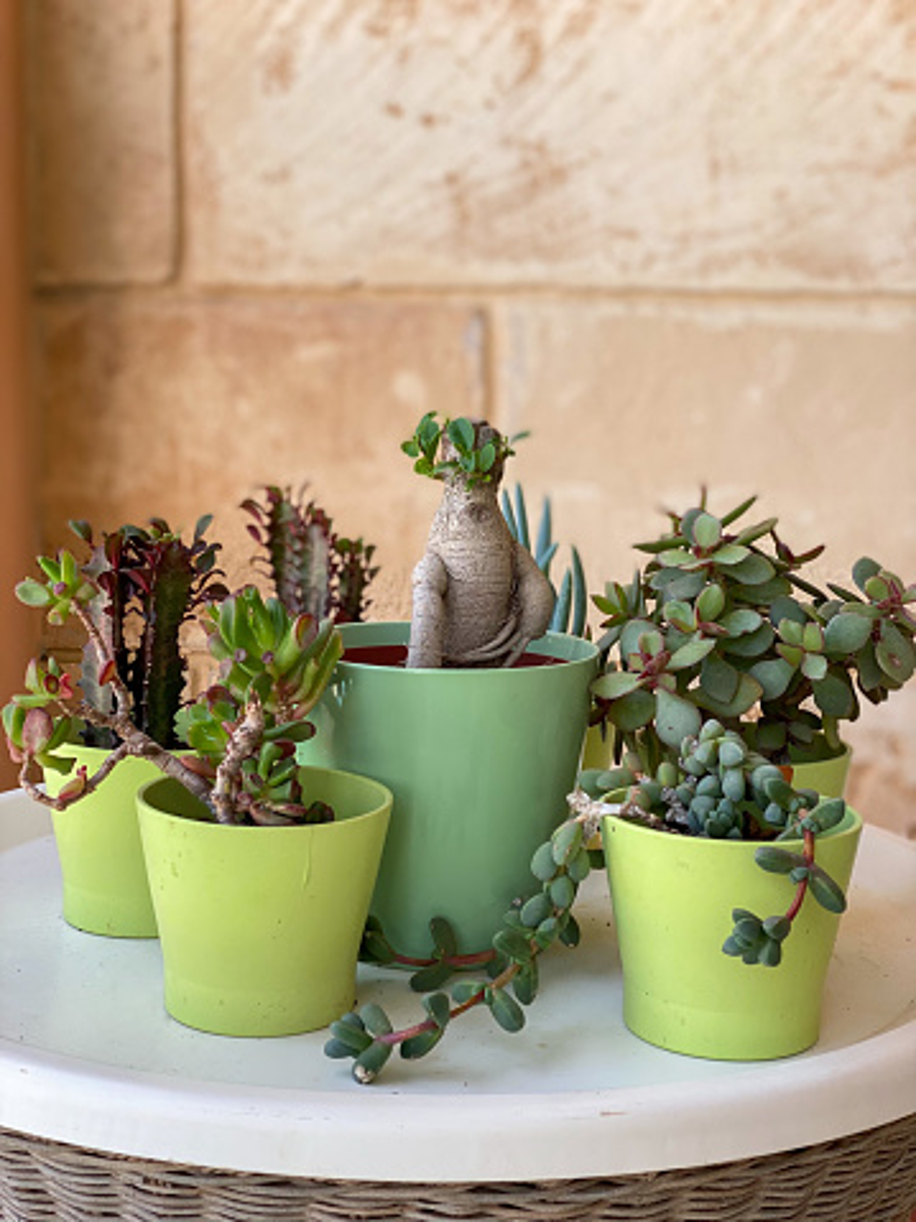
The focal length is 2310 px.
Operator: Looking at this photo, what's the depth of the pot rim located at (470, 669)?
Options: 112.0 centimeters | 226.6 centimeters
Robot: 112.0 centimeters
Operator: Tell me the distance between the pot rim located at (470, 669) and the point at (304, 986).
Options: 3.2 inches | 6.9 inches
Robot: 6.9 inches
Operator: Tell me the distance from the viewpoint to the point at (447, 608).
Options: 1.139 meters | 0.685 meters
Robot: 1.139 meters
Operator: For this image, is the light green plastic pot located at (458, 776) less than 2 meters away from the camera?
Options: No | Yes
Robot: Yes
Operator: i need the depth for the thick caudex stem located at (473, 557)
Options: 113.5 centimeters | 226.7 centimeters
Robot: 113.5 centimeters
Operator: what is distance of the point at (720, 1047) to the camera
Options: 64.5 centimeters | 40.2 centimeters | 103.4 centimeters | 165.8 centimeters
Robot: 103.4 centimeters
